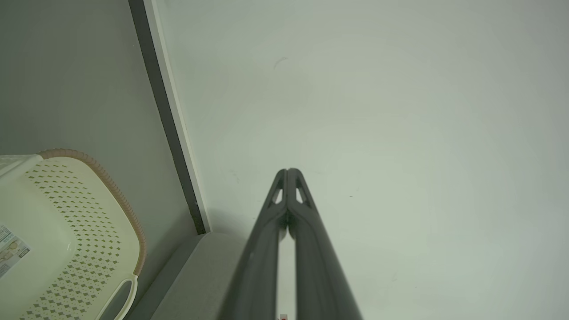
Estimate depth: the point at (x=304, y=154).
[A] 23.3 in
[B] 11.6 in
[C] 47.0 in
[A]
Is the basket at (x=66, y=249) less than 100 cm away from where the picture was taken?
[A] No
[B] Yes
[B]
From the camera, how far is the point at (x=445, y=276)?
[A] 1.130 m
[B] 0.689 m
[B]
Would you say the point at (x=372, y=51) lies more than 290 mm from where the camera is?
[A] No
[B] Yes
[B]
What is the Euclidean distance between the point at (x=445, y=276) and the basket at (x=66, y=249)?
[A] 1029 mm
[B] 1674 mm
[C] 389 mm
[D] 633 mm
[A]
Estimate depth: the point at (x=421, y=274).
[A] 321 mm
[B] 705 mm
[B]
